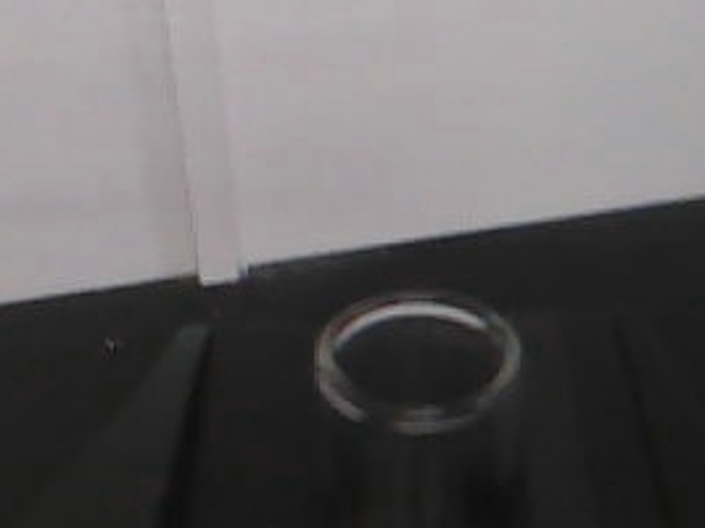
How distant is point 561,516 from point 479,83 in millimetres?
713

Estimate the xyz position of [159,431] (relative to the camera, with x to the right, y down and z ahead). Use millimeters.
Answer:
(-15, 13, 105)

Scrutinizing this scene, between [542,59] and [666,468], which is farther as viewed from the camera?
[542,59]

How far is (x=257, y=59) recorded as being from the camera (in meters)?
0.756

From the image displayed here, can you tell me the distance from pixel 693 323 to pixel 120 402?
32.9cm

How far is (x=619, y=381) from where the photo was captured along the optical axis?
0.367ft

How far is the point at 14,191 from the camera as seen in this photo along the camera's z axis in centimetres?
78.0

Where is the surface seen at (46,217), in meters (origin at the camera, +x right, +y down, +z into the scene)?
(-0.185, -0.029, 0.794)

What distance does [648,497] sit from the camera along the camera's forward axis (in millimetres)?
96

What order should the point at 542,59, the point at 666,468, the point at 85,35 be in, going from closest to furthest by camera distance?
1. the point at 666,468
2. the point at 85,35
3. the point at 542,59

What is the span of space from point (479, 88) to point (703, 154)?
0.557 ft

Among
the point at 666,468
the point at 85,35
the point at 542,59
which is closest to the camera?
the point at 666,468

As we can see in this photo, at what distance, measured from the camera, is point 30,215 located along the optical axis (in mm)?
791

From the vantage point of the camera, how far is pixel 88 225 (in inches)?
31.60

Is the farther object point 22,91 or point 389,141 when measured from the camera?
point 389,141

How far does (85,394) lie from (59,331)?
64 mm

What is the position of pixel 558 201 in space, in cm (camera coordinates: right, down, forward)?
(13.6, -4.0, 85.5)

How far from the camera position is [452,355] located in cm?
10.6

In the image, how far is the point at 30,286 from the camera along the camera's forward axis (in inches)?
32.28

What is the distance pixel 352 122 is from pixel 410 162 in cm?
4.9

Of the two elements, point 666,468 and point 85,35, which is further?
point 85,35

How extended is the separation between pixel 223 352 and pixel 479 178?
2.372 ft

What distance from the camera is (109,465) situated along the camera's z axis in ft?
0.327
